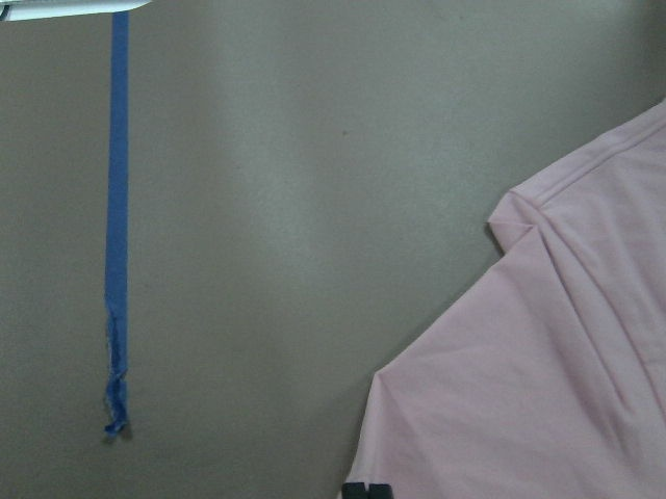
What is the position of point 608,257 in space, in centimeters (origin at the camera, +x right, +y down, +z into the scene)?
(13.7, 0.2, 24.2)

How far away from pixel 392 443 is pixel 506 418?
0.164 feet

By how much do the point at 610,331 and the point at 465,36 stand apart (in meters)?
0.200

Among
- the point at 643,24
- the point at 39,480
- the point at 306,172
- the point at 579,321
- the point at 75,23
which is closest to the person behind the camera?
the point at 39,480

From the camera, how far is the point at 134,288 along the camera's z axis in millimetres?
223

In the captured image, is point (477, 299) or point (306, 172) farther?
point (306, 172)

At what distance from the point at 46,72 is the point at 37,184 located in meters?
0.079

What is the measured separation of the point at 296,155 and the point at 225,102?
0.054 meters

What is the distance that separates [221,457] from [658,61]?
1.138 ft

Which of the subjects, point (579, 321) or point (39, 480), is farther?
point (579, 321)

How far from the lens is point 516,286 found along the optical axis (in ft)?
0.762

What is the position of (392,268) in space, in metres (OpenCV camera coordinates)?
(0.029, 0.008, 0.234)

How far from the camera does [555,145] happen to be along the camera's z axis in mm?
274

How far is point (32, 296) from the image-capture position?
0.219 m

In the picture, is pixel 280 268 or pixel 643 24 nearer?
pixel 280 268

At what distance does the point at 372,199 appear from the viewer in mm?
251

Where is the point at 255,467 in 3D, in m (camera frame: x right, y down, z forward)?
(-0.031, 0.086, 0.192)

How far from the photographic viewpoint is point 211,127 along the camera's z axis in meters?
0.266

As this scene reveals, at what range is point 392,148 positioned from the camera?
0.876 feet

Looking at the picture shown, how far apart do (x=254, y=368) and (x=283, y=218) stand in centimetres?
7.6

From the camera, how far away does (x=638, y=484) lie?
7.72 inches

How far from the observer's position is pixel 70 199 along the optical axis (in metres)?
0.242

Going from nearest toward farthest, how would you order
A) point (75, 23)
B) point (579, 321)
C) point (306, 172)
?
point (579, 321) → point (306, 172) → point (75, 23)
